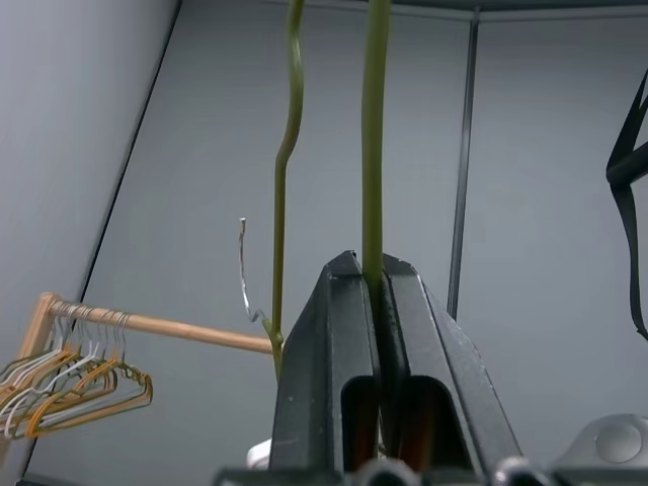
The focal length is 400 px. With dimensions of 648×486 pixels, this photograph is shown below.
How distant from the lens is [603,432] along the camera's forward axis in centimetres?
33.4

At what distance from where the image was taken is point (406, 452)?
6.8cm

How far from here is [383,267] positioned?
8.1cm

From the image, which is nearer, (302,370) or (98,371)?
(302,370)

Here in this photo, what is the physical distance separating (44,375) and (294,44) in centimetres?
72.7

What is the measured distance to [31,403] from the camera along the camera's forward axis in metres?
0.584

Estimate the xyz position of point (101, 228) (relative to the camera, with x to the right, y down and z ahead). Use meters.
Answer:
(-0.704, -0.058, 1.257)

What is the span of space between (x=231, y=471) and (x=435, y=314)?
4.2 cm

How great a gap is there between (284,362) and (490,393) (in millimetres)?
34

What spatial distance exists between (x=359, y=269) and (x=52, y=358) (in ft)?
2.516

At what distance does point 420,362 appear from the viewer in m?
0.063

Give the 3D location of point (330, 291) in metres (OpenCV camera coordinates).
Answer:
(0.001, 0.008, 0.074)

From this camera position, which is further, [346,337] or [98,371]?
[98,371]

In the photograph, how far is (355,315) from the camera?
69mm

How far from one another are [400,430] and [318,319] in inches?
0.91

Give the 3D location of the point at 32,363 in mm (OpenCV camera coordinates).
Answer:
(-470, 189, 638)

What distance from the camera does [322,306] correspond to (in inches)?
2.88

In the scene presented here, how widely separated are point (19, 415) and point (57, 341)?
0.529ft

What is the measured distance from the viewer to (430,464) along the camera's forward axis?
0.065 m

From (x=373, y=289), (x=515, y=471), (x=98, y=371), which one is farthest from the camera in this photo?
(x=98, y=371)

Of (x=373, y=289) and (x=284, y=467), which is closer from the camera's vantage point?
(x=284, y=467)

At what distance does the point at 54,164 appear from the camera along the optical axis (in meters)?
1.025

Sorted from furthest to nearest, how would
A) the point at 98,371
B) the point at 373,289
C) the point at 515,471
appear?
the point at 98,371 → the point at 373,289 → the point at 515,471
